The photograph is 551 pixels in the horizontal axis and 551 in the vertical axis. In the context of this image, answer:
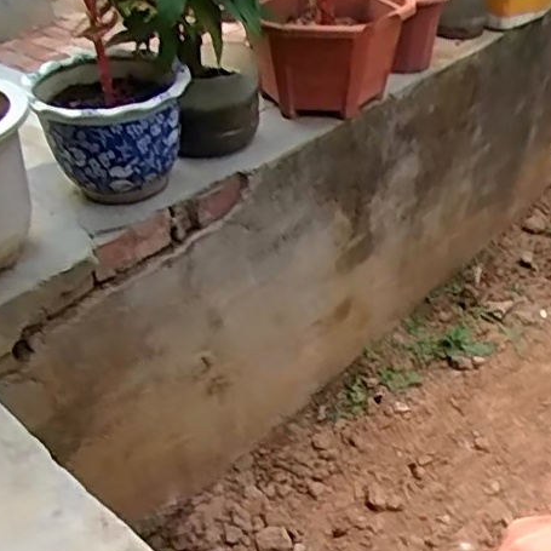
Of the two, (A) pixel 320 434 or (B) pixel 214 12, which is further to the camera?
(A) pixel 320 434

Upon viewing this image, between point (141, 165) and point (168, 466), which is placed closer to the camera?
point (141, 165)

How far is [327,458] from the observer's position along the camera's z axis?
4.284 feet

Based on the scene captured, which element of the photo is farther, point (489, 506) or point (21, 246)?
point (489, 506)

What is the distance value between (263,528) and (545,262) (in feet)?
3.58

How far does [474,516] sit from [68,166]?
0.89 metres

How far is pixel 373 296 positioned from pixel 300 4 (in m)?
0.61

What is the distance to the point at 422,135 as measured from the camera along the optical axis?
4.379 feet

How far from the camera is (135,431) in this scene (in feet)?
3.32

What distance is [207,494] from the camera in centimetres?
123.6

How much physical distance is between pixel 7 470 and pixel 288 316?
2.392 ft

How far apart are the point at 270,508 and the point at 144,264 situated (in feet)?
1.81

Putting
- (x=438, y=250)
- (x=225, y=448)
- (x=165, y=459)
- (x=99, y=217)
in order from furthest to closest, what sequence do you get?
(x=438, y=250) > (x=225, y=448) > (x=165, y=459) > (x=99, y=217)

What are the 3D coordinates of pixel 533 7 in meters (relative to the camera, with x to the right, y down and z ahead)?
(0.561, -0.582, 1.472)

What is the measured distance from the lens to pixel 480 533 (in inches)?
45.43

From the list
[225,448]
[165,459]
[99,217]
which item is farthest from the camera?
[225,448]

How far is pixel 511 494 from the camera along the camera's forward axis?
1215mm

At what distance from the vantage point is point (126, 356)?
3.052 feet

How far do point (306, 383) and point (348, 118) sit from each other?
57.3 cm

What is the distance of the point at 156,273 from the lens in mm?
921

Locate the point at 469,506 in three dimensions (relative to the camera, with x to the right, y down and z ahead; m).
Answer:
(0.345, 0.412, 1.198)

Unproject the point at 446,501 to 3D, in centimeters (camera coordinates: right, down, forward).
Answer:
(30.8, 40.9, 121.3)

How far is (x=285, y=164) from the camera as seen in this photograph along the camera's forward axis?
40.48 inches
